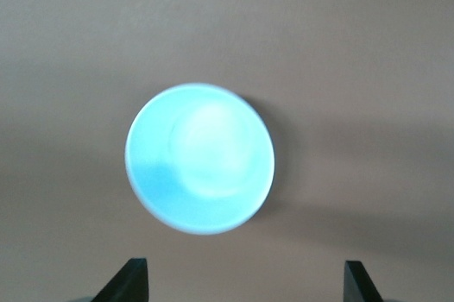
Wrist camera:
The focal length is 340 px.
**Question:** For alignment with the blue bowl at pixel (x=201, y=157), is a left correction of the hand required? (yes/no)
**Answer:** Yes.

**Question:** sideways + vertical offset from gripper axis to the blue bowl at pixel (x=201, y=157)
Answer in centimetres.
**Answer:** Left: 5.1 cm / up: 3.3 cm.

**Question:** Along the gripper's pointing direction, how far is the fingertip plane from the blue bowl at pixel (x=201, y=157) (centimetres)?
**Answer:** 14.4 cm.

